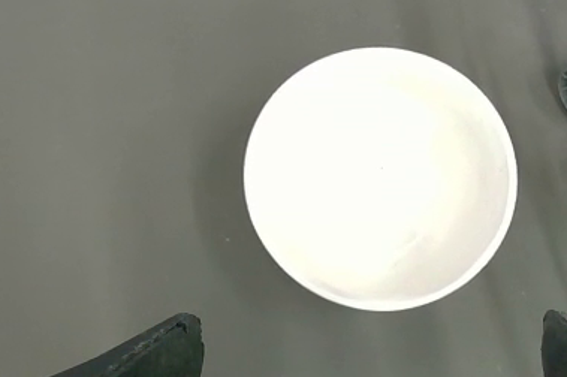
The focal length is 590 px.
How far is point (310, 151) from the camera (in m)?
0.289
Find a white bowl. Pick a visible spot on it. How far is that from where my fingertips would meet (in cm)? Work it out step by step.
Where the fingertips would meet: at (369, 327), depth ≈ 14.9 cm
White bowl: at (382, 165), depth ≈ 29.8 cm
Forward = object depth − fingertip depth = 29.8 − 14.9 = 14.9 cm
Right of the fingertips ≈ 0.8 cm
Down from the fingertips ≈ -6.3 cm
Total distance = √(forward² + right² + down²) = √(14.9² + 0.8² + (-6.3)²) = 16.2 cm
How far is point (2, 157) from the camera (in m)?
0.305
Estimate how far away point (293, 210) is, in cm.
27.5
